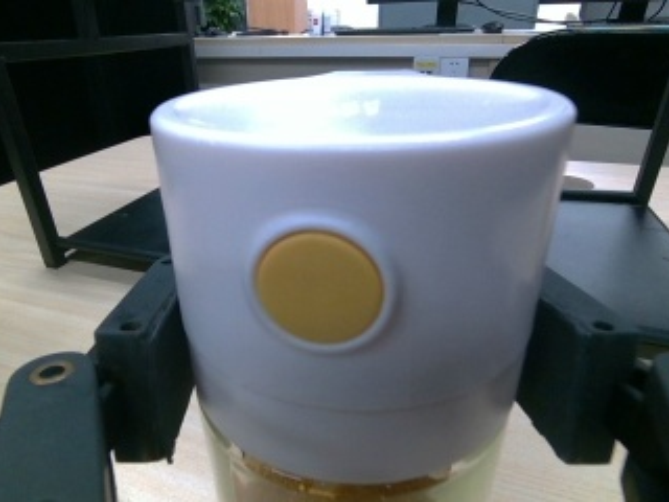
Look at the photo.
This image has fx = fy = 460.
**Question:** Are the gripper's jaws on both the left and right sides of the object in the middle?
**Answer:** Yes, there is a jaw on each side of it.

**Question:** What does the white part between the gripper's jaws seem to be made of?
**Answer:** It seems to be made of smooth, glossy plastic.

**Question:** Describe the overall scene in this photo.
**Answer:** A gripper with two dark jaws is holding a rounded container with a glossy top part above a light wood-look surface. Dark stands or shelves sit on either side. The background looks like an office, with a power outlet and some greenery.

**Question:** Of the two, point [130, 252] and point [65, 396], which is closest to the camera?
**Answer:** point [65, 396]

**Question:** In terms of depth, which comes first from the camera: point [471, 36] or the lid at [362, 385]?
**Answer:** the lid at [362, 385]

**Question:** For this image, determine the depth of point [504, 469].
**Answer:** 7.1 inches

